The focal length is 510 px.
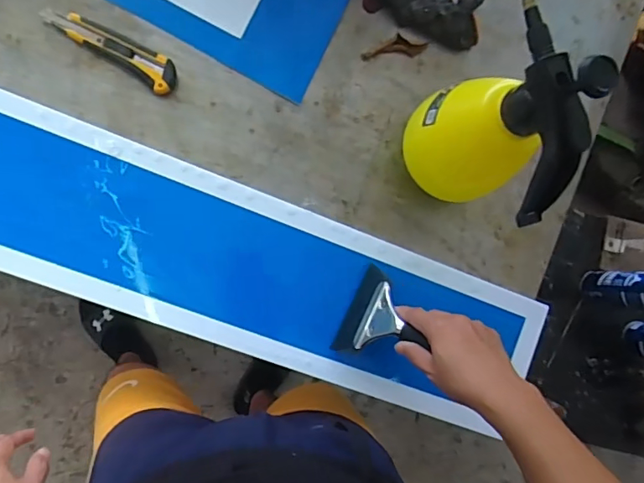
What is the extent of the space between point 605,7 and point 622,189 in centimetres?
82.7

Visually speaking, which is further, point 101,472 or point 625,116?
point 625,116

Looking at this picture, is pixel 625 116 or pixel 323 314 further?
pixel 625 116

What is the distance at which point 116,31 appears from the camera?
0.629 metres

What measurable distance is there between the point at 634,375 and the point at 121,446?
2.777 ft

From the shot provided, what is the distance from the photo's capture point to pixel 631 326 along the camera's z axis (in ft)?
3.026

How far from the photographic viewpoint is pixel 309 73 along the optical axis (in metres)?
0.675

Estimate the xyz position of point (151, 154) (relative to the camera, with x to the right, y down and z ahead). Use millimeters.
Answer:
(-210, -106, 633)

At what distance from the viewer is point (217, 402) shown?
1.332 m

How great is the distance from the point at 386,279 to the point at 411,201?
0.130 m

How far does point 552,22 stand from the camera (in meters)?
0.742

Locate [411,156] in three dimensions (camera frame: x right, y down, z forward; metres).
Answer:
(0.112, -0.106, 0.644)

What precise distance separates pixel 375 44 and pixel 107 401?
0.610m

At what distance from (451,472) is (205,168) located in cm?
124.5

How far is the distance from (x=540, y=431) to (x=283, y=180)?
1.357ft

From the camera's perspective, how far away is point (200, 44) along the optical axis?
0.658 meters

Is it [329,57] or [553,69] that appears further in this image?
[329,57]

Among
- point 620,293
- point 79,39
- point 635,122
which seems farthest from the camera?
point 635,122

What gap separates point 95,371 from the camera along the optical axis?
129.3 centimetres

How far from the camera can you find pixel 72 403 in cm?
128.1

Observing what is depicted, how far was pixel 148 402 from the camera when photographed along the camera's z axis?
66.5 cm

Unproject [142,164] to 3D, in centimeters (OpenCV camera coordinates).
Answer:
(-21.9, -9.3, 63.0)

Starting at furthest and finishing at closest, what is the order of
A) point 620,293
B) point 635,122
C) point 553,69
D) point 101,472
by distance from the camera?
point 635,122 → point 620,293 → point 101,472 → point 553,69
